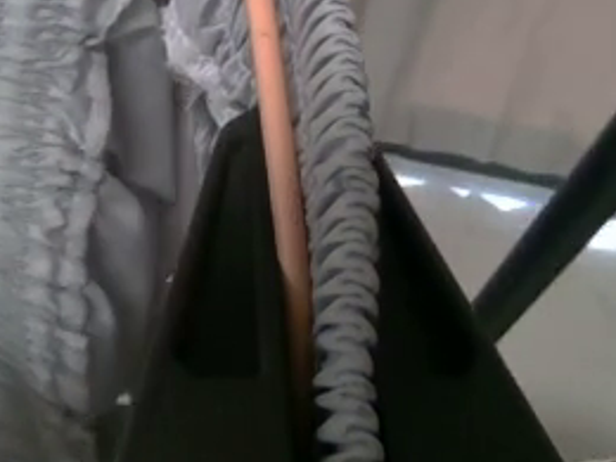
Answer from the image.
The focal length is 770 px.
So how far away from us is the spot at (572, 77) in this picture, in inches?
51.3 in
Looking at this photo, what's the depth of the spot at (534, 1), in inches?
46.0 in
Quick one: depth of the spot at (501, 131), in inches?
56.8 in
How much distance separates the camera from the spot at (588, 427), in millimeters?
1316 mm
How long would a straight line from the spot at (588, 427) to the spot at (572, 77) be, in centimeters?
57.4 cm
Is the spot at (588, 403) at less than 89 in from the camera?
yes
